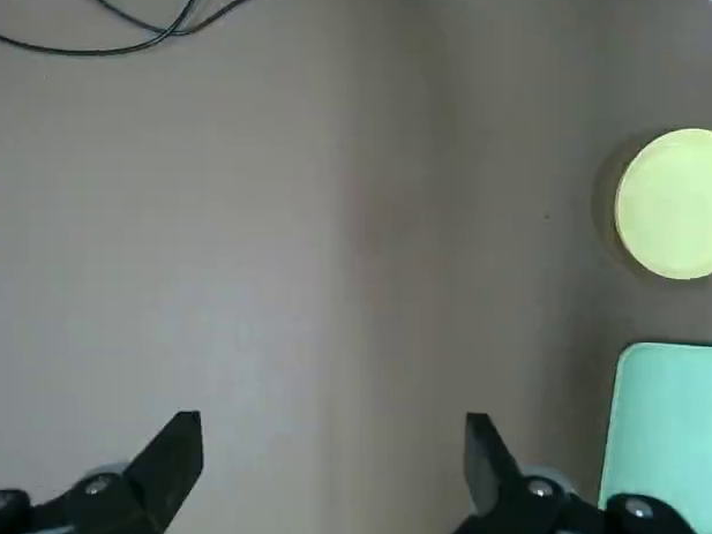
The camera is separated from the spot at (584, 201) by 22.1 inches.
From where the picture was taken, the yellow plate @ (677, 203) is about 22.2 inches away.
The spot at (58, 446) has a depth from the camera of 21.3 inches.
